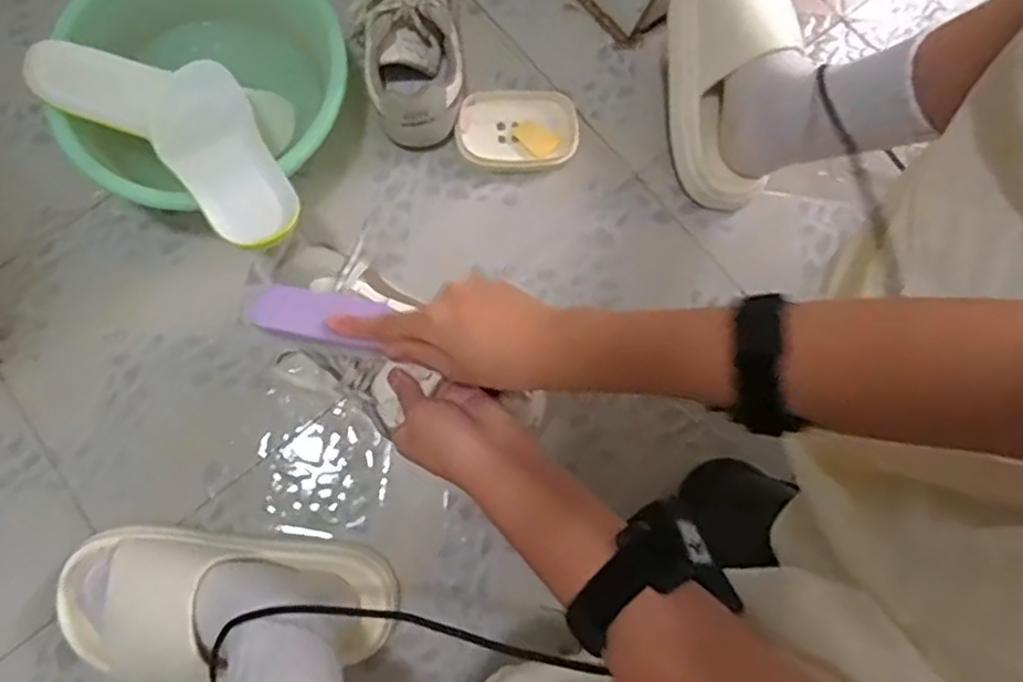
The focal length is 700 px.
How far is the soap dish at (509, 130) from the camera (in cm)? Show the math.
Edge pixels: (454, 130), (579, 130)
True size ≈ 12.6 cm
Size in pixels = 579 - 454 = 125 px
Depth = focal length · true size / size in pixels = 700 · 12.6 / 125 = 70.6 cm
